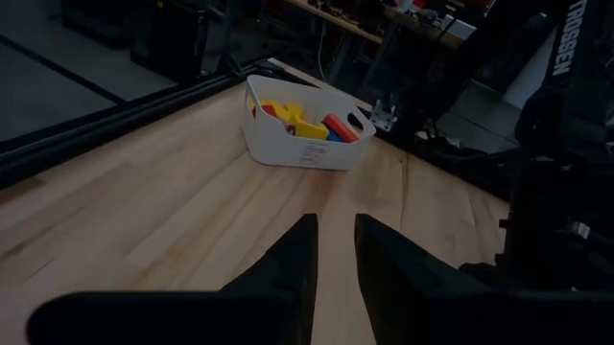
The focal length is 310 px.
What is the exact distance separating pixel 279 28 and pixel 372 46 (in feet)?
4.544

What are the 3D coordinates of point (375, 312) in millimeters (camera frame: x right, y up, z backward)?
(18, -37, -83)

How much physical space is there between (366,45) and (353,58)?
8.58 inches

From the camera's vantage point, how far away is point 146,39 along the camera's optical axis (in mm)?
2353

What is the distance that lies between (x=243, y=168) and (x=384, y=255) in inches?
15.08

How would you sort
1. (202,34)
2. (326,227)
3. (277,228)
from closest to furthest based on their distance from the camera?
1. (277,228)
2. (326,227)
3. (202,34)

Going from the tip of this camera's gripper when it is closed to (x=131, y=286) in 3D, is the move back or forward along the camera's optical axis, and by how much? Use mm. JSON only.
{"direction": "forward", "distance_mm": 151}

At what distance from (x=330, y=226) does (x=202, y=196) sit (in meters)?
0.165

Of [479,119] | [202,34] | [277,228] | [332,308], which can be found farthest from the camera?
[479,119]

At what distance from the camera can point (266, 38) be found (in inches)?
148.64

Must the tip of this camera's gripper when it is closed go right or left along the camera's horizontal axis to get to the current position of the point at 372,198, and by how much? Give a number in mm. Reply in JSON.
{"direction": "right", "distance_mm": 91}

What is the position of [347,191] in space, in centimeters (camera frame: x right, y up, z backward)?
(6.1, -2.4, -48.9)

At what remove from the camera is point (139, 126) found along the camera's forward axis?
426mm

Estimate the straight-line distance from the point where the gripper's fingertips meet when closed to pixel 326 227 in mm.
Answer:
299

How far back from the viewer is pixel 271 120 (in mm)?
419

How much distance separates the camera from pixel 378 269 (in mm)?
79

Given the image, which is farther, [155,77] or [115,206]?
[155,77]

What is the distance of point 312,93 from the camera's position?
0.552 m

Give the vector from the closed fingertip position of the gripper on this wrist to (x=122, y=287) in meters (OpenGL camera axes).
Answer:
(-0.167, -0.074, -0.148)

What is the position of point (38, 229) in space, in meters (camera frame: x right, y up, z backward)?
(-0.238, -0.047, -0.270)

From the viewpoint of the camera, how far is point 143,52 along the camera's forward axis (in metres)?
2.385

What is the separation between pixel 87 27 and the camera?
2464mm

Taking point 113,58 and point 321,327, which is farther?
point 113,58

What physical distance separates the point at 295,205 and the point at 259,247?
9.4 cm

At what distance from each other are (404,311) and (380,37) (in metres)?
2.852

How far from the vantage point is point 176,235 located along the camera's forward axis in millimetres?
316

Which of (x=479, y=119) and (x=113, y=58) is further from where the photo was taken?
(x=479, y=119)
